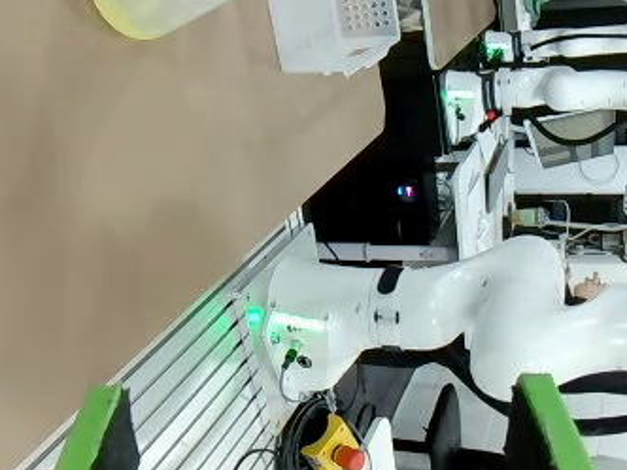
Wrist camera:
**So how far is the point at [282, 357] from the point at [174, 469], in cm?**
23.1 cm

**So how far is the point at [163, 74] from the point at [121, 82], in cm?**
5.0 cm

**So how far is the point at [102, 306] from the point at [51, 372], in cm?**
6.3 cm

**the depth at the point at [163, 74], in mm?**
509 mm

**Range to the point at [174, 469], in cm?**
74.6 cm

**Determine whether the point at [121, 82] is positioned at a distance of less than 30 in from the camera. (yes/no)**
yes

